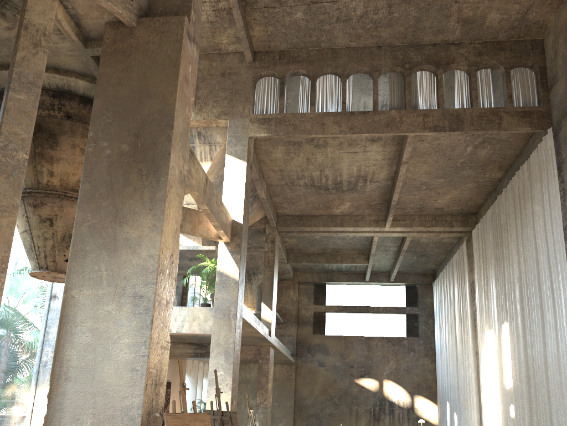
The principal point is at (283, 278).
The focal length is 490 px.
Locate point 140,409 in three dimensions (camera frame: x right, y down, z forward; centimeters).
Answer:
(-149, 136, 509)

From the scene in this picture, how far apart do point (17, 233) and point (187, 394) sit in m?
38.2

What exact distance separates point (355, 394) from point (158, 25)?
952 inches

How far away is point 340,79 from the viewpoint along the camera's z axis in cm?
1391

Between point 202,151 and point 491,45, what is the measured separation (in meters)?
8.60

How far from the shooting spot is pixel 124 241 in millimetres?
5590

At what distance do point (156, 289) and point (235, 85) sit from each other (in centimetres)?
1028

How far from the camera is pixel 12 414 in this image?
4694cm

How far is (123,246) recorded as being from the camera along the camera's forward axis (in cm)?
558

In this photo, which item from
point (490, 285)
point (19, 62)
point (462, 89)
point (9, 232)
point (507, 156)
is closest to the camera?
point (9, 232)

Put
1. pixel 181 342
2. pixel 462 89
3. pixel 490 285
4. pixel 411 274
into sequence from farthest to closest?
pixel 411 274, pixel 181 342, pixel 490 285, pixel 462 89

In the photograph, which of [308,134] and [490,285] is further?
[490,285]

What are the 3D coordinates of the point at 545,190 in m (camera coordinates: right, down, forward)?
(6.75, -2.27, 12.53)

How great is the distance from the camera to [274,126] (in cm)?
1350

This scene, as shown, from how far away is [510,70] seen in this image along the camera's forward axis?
43.0 feet

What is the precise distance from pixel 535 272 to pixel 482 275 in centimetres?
507

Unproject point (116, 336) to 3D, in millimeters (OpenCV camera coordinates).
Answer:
(-1831, 633, 5318)

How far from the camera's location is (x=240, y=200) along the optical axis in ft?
42.9

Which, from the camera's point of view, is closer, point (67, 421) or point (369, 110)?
point (67, 421)

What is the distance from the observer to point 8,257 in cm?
510

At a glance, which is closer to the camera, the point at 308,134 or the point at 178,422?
the point at 178,422

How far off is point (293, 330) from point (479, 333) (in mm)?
12344

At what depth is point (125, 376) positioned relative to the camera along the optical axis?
5195 millimetres
